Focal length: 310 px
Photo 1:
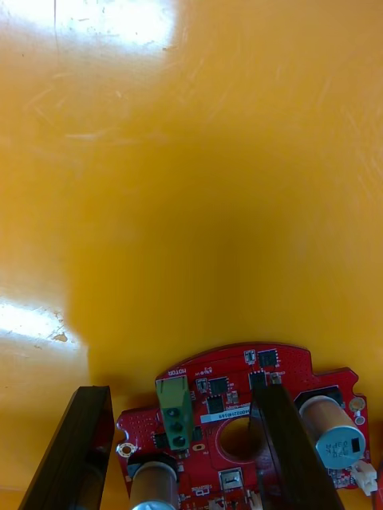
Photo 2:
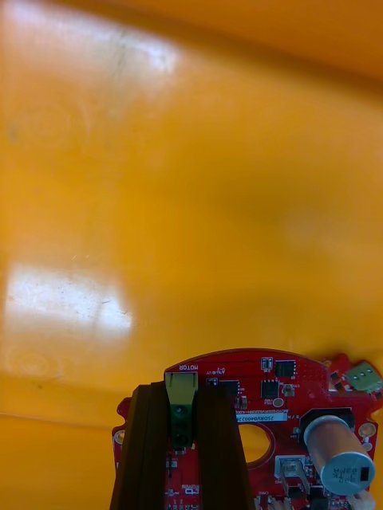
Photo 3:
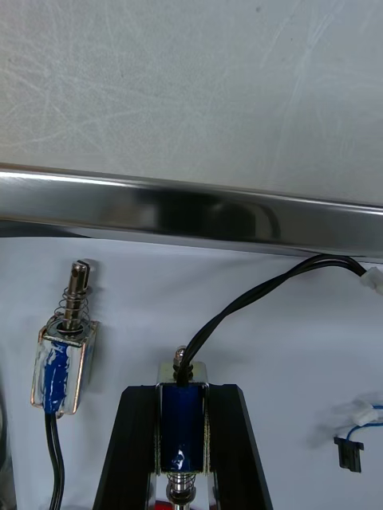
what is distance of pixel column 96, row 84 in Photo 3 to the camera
about 3 inches
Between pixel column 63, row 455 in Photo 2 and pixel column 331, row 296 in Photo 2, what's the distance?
about 8 inches
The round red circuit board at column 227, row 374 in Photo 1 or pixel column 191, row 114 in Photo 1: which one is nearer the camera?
pixel column 191, row 114 in Photo 1
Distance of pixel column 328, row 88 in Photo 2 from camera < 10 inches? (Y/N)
Y
